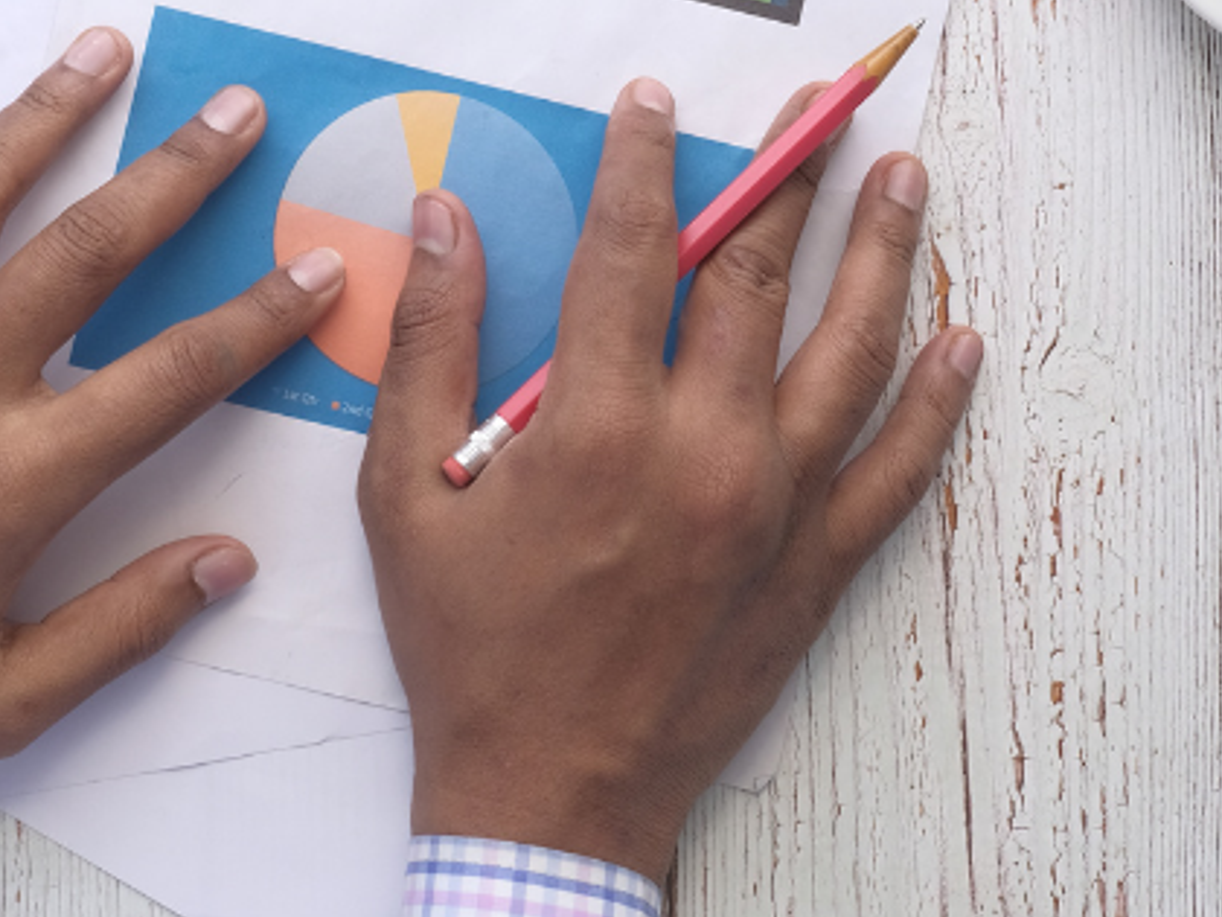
Depth estimate for the pencil, please. -> 54.8 centimetres
how far between pixel <725, 525> and the pencil at <714, 225> -> 7.3 centimetres
Pixel <429, 574> from pixel <551, 487>, distance? -> 3.6 centimetres
